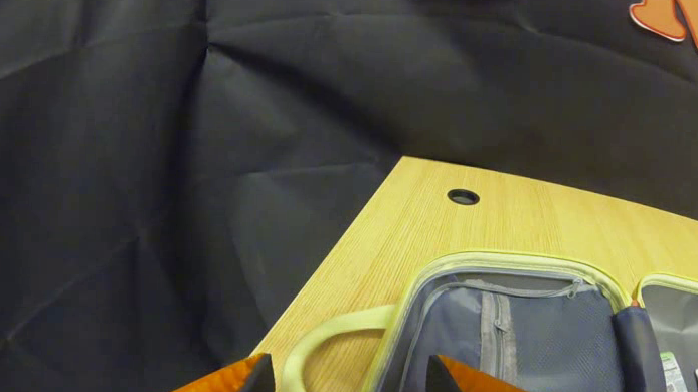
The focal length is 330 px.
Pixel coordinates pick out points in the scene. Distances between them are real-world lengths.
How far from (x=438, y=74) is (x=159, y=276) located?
0.724 meters

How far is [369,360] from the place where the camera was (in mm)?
238

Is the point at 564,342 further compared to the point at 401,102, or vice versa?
the point at 401,102

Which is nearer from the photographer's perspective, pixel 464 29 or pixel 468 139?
pixel 464 29

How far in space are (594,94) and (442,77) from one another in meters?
0.274

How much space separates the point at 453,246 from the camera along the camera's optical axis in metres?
0.412

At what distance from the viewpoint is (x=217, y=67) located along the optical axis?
58.8 cm

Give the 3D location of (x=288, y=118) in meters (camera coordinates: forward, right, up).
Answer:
(0.653, -0.127, 0.185)

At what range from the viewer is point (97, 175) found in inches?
16.84

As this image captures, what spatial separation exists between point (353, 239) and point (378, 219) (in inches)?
2.66

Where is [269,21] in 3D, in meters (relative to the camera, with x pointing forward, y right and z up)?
(0.515, -0.148, 0.379)

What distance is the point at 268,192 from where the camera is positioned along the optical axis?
72.8cm

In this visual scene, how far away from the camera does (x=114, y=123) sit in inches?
17.26

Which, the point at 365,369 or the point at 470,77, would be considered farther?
the point at 470,77

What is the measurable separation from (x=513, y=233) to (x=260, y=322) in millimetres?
772

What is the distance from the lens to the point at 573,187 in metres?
0.539

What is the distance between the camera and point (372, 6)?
455 mm
